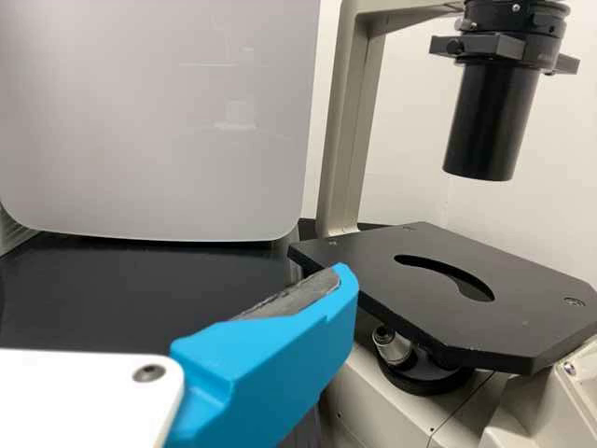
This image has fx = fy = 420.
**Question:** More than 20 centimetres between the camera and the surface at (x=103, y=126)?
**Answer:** Yes

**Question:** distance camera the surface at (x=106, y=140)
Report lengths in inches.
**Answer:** 14.9 inches

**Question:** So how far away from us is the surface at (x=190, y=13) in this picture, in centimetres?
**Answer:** 33.9 centimetres

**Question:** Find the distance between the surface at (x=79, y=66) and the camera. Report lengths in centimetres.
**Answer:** 35.3 centimetres

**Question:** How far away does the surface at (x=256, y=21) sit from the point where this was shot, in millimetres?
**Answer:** 342 millimetres

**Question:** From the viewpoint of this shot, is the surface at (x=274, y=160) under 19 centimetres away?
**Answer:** No

